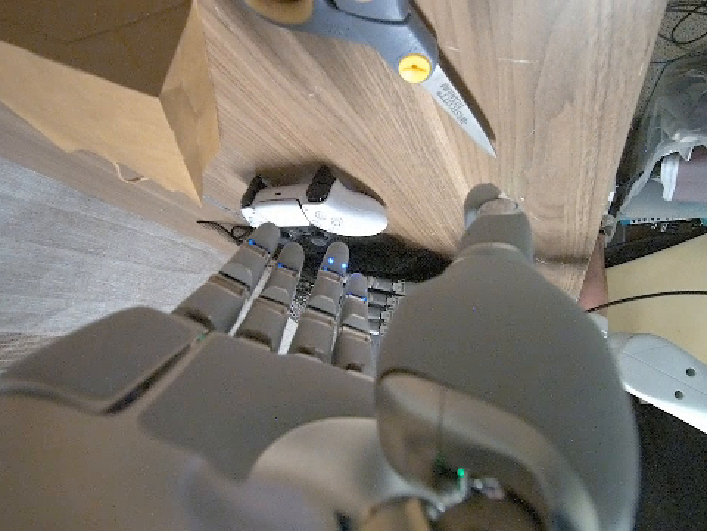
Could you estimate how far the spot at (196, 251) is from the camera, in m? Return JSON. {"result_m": 0.739}
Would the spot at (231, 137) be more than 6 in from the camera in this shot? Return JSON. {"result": true}
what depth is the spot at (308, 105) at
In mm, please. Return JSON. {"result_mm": 245}
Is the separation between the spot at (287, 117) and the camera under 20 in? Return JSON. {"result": true}
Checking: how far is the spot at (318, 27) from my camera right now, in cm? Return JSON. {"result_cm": 16.7}
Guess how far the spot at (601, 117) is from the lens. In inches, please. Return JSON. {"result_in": 8.0}
